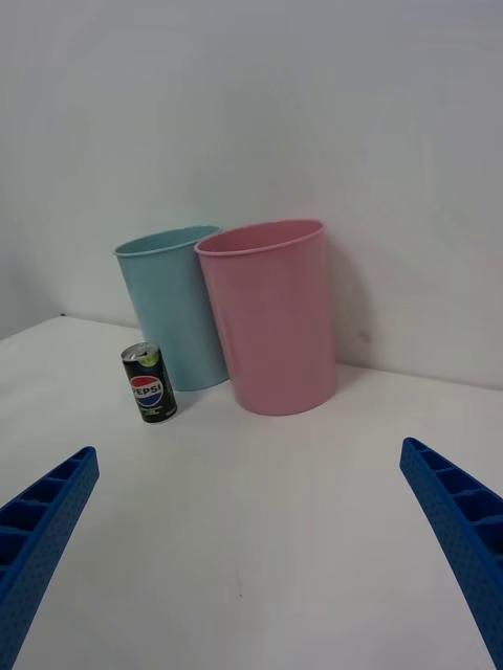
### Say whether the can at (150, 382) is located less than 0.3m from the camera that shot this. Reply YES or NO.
NO

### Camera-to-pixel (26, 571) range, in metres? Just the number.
0.089

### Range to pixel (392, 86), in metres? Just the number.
0.440

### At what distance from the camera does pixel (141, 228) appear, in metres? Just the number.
0.779

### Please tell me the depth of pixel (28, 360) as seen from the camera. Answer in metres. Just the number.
0.877

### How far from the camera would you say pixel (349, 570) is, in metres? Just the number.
0.331

